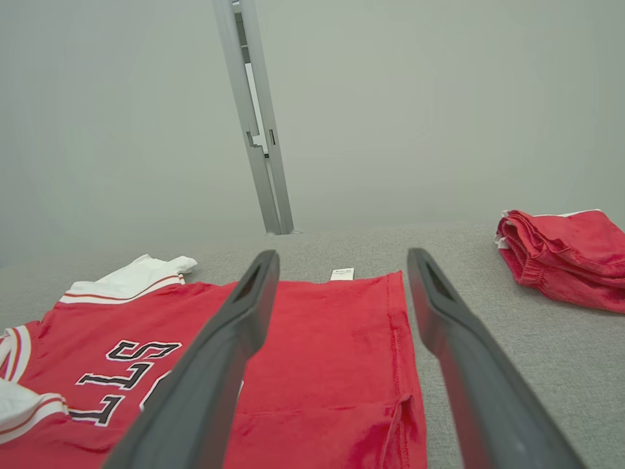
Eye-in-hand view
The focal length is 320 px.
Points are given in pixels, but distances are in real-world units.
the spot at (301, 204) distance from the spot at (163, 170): 36 cm
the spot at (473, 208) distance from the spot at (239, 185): 60 cm
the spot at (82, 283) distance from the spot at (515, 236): 53 cm
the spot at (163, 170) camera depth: 84 cm
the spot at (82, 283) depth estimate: 42 cm
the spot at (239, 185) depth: 83 cm
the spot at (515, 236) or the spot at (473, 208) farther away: the spot at (473, 208)
